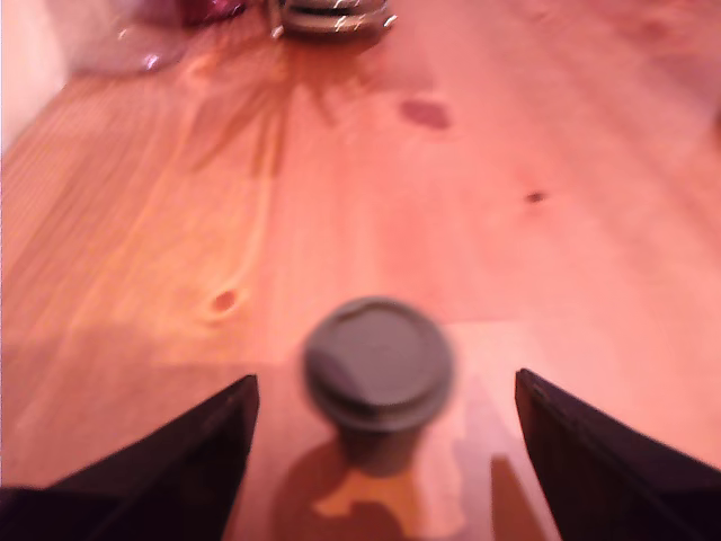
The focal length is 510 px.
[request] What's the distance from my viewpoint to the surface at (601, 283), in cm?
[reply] About 18.5 centimetres.
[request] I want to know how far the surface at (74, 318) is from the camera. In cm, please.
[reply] About 17.7 centimetres.
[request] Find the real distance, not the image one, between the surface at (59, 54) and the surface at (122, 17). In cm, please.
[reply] About 7.2 centimetres.
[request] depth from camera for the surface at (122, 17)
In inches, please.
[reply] About 14.7 inches.
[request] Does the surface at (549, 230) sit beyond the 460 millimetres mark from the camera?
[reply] No.
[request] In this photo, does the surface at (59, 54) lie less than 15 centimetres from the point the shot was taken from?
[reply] No.
